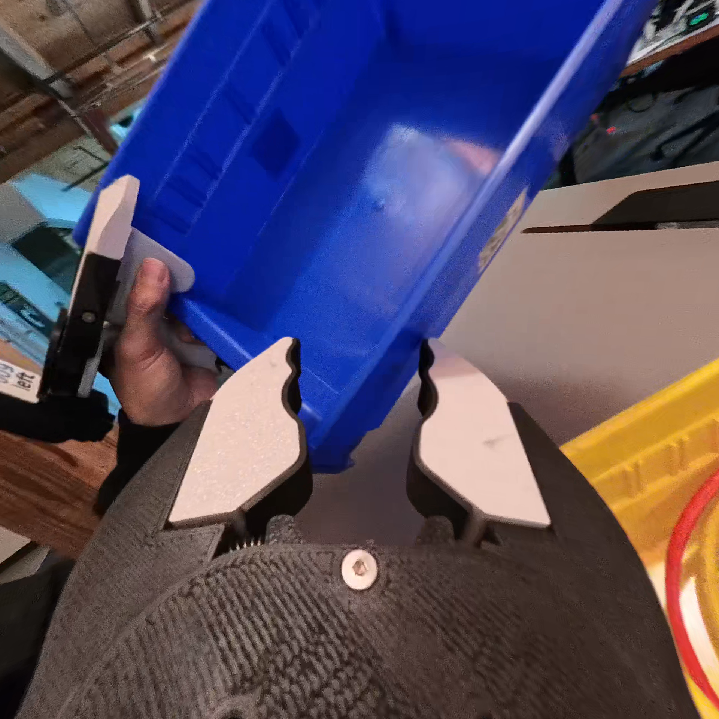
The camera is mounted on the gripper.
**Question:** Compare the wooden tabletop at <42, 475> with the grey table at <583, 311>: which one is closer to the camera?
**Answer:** the grey table

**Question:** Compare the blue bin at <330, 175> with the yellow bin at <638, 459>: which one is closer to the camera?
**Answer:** the yellow bin

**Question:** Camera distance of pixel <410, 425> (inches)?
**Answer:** 13.4 inches

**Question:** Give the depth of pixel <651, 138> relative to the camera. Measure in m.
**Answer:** 2.252 meters

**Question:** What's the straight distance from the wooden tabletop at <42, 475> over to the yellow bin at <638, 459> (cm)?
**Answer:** 80.3 centimeters

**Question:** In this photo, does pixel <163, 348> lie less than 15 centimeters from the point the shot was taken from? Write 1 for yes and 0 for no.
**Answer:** 0

